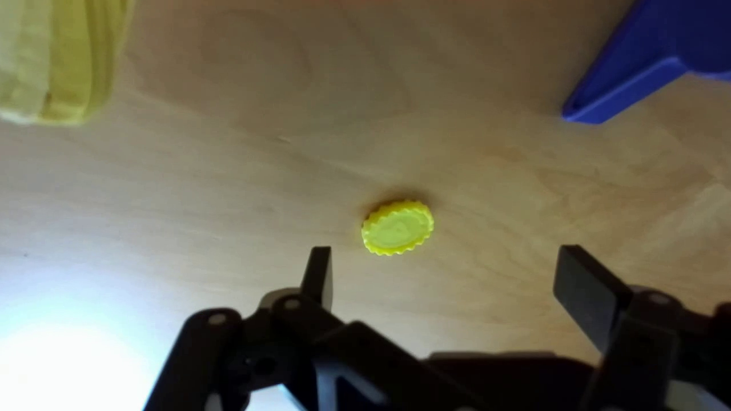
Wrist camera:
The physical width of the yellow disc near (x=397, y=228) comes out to 3.2cm.
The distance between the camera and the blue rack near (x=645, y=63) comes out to 12.7cm.
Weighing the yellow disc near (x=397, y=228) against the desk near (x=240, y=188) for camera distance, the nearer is the desk.
